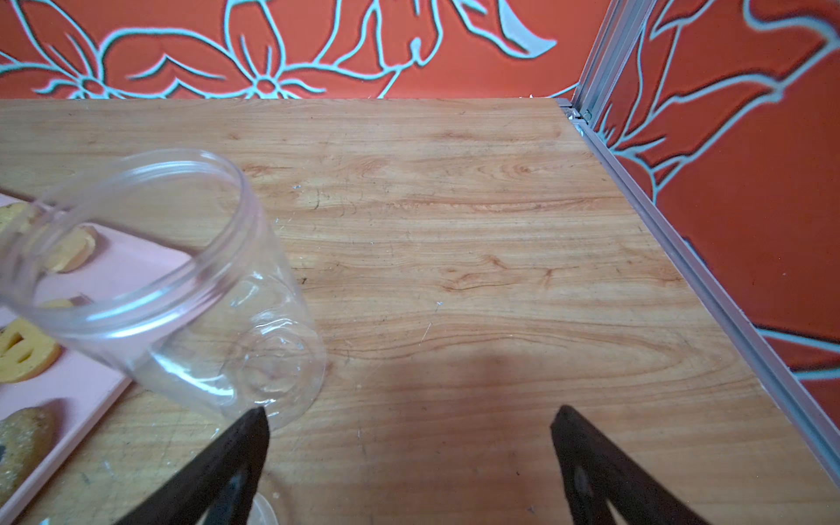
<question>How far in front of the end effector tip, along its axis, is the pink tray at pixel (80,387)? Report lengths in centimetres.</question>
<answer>5.2 cm</answer>
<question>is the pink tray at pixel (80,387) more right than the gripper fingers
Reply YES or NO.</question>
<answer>NO</answer>
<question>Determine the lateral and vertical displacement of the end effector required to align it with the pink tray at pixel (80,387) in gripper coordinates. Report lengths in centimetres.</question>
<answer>left: 18.6 cm, down: 4.7 cm</answer>
